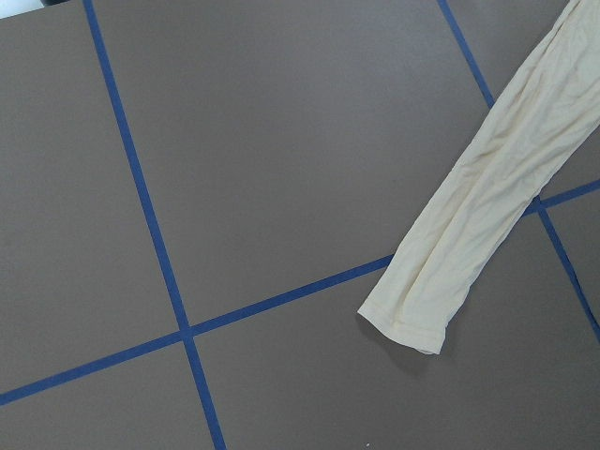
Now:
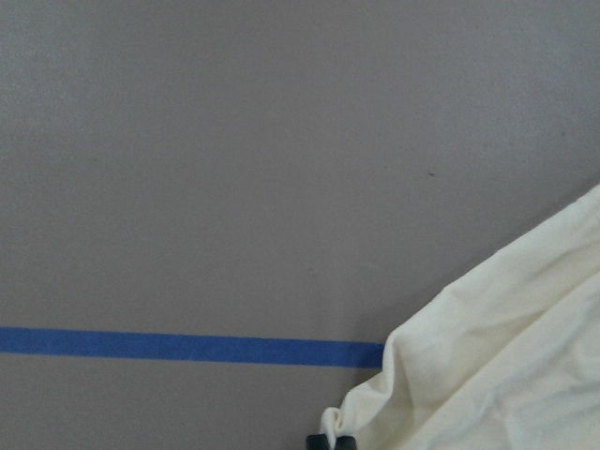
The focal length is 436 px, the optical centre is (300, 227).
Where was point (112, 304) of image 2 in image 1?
[298, 274]
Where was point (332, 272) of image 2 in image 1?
[372, 232]
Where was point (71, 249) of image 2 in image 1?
[272, 261]
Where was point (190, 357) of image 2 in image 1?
[335, 282]
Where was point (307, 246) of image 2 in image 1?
[358, 226]
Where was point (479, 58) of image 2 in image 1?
[395, 121]
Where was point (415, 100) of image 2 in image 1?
[376, 150]
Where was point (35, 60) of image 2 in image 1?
[214, 190]
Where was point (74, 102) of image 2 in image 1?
[241, 202]
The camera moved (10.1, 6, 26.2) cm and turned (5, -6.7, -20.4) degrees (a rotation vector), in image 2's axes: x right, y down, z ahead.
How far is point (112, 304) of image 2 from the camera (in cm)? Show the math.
Same point in image 1: (298, 274)
Lens distortion: small
With the camera's turn undone = (298, 274) rotated by (-5, 6.7, 20.4) degrees = (325, 318)
Shift in x = 325 - 112 = 213 px
Pixels from centre = 325 - 300 = 25 px
Depth = (focal length * move right - pixels from centre * move ahead) / shift = (436 * 10.1 - 25 * 26.2) / 213 = (4403.6 - 655) / 213 = 3748.6 / 213 = 17.6 cm
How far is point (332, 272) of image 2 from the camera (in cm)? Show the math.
Same point in image 1: (372, 232)
Lens distortion: small
With the camera's turn undone = (372, 232) rotated by (-5, 6.7, 20.4) degrees = (412, 305)
Shift in x = 412 - 332 = 80 px
Pixels from centre = 412 - 300 = 112 px
Depth = (focal length * move right - pixels from centre * move ahead) / shift = (436 * 10.1 - 112 * 26.2) / 80 = (4403.6 - 2934.4) / 80 = 1469.2 / 80 = 18.4 cm
